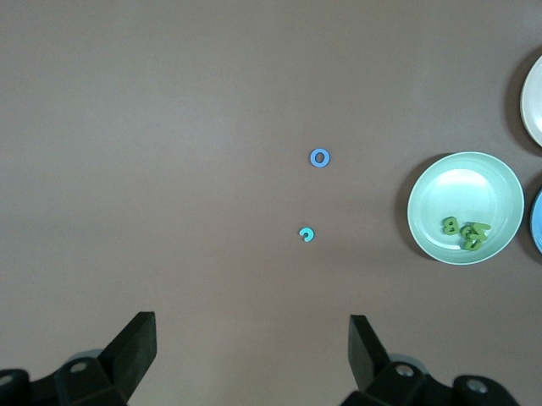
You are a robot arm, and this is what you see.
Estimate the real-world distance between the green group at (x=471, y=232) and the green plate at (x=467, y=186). Straight line: 8.2 cm.
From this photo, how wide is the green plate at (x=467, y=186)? Looks like 19.8 cm.
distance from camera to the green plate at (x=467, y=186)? That's 58.0 cm.
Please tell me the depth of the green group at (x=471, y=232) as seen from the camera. Looks like 58.1 cm.
